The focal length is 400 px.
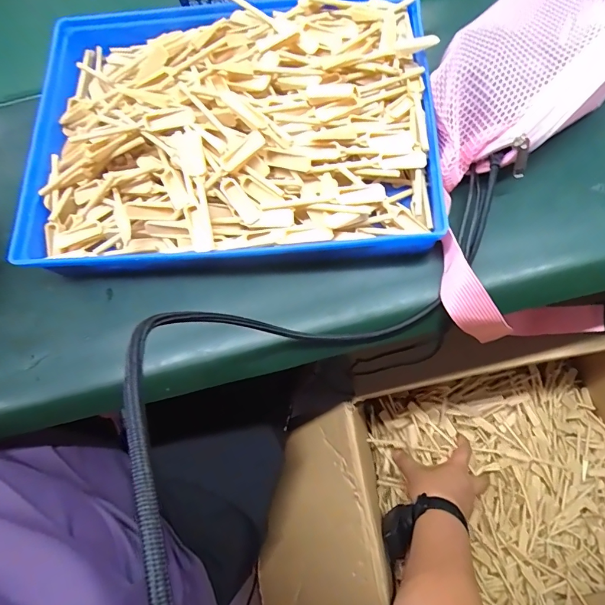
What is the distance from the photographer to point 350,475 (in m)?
0.45

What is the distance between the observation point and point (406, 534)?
47.2 centimetres

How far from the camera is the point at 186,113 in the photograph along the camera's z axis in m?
0.30

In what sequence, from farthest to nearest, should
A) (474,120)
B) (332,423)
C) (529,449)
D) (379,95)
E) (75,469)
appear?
1. (529,449)
2. (332,423)
3. (75,469)
4. (379,95)
5. (474,120)

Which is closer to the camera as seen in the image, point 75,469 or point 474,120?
point 474,120

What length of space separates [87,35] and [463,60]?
322 mm

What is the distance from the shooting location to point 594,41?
10.06 inches

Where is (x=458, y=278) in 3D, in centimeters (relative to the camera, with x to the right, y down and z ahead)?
(11.3, -1.8, 27.8)

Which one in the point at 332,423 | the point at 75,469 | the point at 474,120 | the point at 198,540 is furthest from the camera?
the point at 332,423

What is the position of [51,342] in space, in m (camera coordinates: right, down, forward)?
(-0.198, 0.031, 0.349)

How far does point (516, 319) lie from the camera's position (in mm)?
421

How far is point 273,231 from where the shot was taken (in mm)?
293

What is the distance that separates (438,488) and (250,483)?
23.7cm

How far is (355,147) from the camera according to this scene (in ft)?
0.95

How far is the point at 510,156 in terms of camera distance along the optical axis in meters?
0.28

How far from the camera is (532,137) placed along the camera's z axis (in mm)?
267

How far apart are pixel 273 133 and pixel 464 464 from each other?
498mm

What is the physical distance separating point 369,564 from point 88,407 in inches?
12.29

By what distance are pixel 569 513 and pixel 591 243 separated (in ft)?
1.60

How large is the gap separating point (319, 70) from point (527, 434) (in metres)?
0.58

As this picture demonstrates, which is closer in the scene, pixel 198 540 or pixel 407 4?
pixel 407 4

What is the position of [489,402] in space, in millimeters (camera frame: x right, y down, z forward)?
(288, 151, 597)

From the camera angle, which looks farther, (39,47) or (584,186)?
(39,47)
